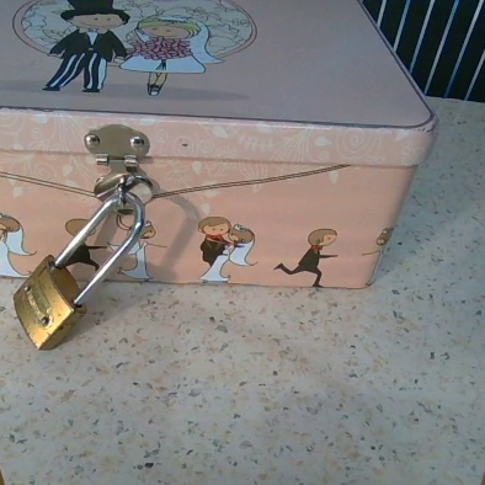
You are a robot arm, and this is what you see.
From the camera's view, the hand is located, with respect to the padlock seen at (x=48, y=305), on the right.
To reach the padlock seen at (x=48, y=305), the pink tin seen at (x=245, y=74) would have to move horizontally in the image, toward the left.
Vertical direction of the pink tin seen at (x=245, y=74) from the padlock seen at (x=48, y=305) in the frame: up
